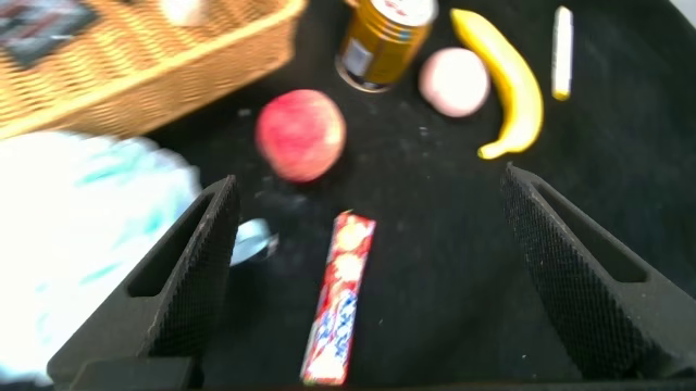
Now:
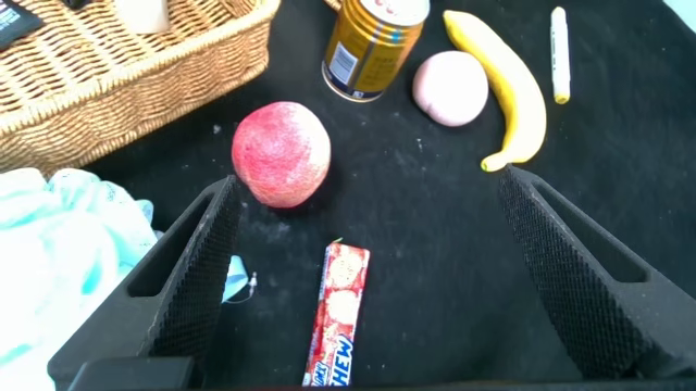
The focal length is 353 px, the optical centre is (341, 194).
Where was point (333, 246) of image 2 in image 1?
[342, 216]
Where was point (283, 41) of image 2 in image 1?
[303, 36]
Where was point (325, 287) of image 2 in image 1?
[333, 251]
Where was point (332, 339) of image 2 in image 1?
[337, 294]
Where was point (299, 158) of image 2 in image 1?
[315, 138]
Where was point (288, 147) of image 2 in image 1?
[306, 129]
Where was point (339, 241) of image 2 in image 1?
[349, 212]
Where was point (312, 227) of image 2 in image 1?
[325, 199]
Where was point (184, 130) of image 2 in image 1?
[215, 112]
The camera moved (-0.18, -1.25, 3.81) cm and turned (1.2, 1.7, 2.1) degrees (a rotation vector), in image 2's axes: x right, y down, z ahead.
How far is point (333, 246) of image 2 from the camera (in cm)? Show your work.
Match in image 1: (342, 216)
Lens distortion: small
Without the rotation = (342, 216) rotated by (-1.2, -1.7, -2.1) degrees = (332, 224)
Shift in y = 224 - 246 = -22 px
Pixels from centre = 224 - 194 = 30 px
Depth = (focal length * move down - pixels from centre * move ahead) / shift = (353 * (-1.25) - 30 * 3.81) / (-22) = (-441.25 - 114.3) / (-22) = -555.55 / (-22) = 25.3 cm
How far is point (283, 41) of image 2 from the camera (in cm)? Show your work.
Match in image 1: (303, 36)
Lens distortion: small
Without the rotation = (303, 36) rotated by (-1.2, -1.7, -2.1) degrees = (287, 46)
Shift in y = 46 - 41 = 5 px, too small to triangulate
Depth: about 32.4 cm
